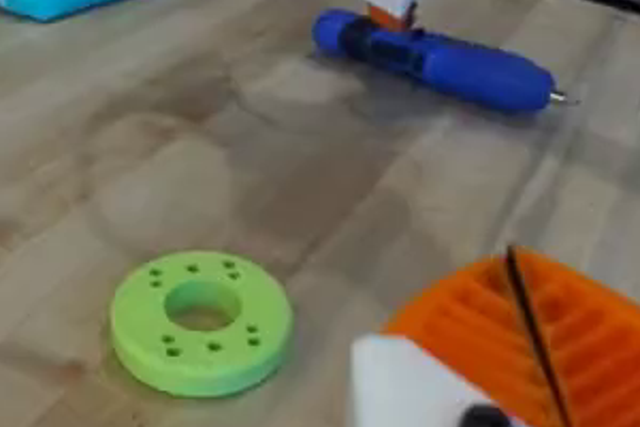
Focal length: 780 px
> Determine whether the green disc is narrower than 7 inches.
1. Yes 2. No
1
